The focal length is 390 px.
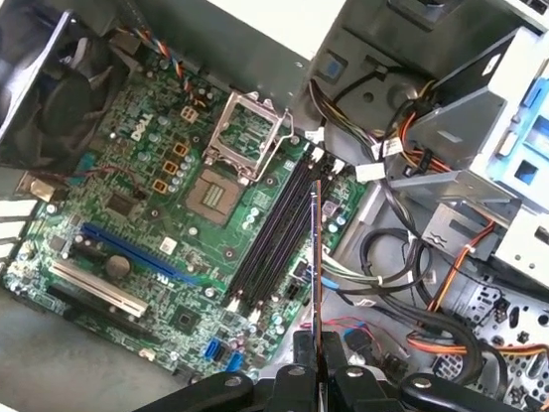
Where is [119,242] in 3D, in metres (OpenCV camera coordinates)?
(-0.134, 0.032, 0.344)

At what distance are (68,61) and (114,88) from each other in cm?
6.6

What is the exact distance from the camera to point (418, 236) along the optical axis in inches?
12.68

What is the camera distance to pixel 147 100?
1.151 ft

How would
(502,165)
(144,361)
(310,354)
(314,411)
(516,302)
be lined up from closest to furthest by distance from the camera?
(314,411) → (310,354) → (502,165) → (516,302) → (144,361)

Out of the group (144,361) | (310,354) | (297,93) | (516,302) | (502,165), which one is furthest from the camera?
(144,361)

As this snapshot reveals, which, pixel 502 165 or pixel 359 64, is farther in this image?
pixel 359 64

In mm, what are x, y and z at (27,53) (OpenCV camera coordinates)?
(-127, -78, 208)

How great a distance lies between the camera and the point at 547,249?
8.55 inches

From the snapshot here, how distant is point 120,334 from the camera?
0.35 meters

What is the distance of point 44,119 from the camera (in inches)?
9.24

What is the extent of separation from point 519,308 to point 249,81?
29.1 centimetres

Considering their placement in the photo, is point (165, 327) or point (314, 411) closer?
point (314, 411)

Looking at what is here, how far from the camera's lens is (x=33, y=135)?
233 millimetres

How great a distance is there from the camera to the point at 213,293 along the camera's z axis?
0.35 m

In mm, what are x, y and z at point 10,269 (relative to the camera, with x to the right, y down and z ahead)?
(-232, 56, 349)

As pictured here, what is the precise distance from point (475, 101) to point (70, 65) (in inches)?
9.48

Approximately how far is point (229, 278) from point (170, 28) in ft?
0.68

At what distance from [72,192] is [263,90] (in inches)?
7.45

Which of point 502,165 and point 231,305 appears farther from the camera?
point 231,305

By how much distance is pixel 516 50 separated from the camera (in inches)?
8.51

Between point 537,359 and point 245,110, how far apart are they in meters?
0.30

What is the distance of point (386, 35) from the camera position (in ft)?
1.11
